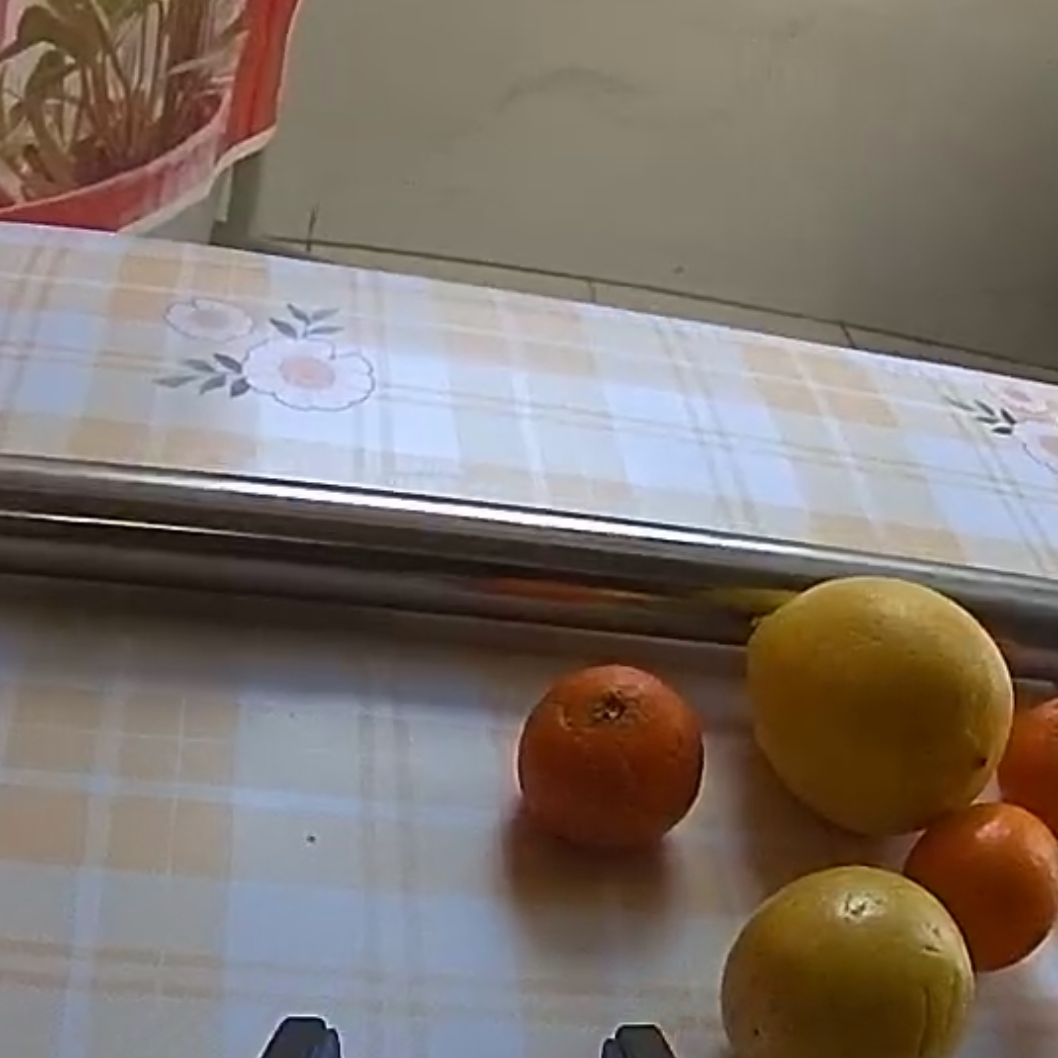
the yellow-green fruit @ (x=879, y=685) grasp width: 59 millimetres
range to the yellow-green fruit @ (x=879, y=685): 304 millimetres
